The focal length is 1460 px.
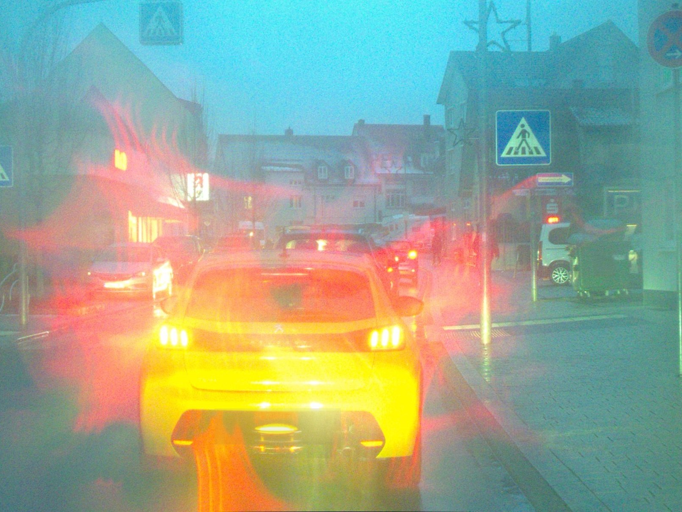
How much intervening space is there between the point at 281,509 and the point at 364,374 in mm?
875

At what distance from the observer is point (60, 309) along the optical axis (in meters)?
29.6

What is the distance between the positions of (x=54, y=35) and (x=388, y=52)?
13.0 metres

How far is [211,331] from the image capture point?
8.27 m

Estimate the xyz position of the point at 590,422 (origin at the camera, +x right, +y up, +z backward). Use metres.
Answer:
(1.98, -1.31, -11.59)

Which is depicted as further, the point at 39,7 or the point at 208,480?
the point at 39,7

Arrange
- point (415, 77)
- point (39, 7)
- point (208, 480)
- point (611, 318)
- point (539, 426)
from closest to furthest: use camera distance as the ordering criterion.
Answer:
1. point (208, 480)
2. point (539, 426)
3. point (415, 77)
4. point (611, 318)
5. point (39, 7)

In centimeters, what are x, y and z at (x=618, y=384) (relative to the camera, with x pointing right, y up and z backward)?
(277, -127, -1457)

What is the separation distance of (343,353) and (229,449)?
0.82 metres

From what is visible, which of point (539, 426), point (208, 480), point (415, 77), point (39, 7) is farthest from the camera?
point (39, 7)

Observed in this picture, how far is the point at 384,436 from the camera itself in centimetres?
818

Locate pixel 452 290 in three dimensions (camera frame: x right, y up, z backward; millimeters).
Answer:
(1528, -468, -19968)

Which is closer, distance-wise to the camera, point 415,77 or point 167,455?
point 167,455

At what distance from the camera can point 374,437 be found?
8.17 metres

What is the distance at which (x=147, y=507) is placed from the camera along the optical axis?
8.06 m

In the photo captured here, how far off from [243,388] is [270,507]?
26.5 inches

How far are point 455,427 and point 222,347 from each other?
54.3 inches

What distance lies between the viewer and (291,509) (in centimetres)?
808

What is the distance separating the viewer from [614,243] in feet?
101

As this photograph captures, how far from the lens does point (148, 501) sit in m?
8.25

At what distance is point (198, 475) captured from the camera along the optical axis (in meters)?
8.19

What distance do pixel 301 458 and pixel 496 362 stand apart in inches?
364

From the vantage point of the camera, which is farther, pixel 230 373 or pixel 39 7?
pixel 39 7
